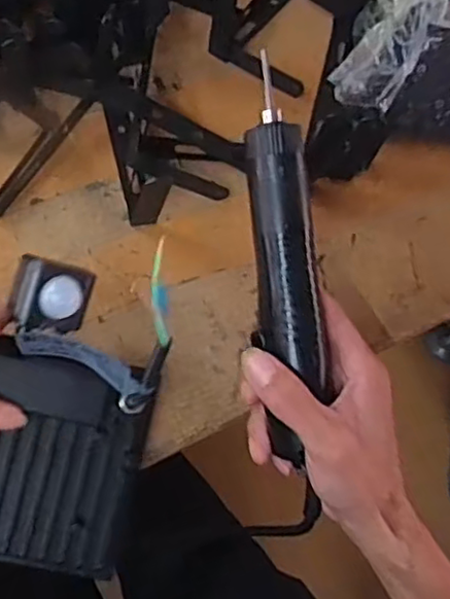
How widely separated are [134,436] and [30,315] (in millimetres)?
103

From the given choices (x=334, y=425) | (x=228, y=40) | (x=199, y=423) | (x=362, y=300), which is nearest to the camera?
(x=334, y=425)

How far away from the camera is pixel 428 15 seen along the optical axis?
51.0 cm

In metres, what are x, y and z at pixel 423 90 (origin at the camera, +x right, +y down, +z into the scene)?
(0.158, -0.170, 0.556)

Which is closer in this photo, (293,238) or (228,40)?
(293,238)

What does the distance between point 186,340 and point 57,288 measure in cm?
13.2

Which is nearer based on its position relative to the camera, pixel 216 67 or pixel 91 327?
pixel 91 327

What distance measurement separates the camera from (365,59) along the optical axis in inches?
20.86

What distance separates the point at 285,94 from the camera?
22.25 inches

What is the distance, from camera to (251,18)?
1.958ft

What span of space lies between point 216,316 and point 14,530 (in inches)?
7.49

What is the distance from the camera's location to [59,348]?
1.221 ft

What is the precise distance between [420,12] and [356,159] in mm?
116

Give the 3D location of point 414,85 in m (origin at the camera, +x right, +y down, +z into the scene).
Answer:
(0.150, -0.173, 0.554)

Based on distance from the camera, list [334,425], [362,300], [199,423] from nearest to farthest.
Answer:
[334,425]
[199,423]
[362,300]

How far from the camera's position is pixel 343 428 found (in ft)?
1.24

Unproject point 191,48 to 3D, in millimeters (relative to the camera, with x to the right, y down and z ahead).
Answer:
(-30, -218, 570)

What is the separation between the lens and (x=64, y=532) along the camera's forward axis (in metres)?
0.40

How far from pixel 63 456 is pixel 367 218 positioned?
0.29 meters

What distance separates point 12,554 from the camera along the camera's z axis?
38.6cm

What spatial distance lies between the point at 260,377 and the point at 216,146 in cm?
20.6

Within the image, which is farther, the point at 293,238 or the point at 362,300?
the point at 362,300

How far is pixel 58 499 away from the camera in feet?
1.29
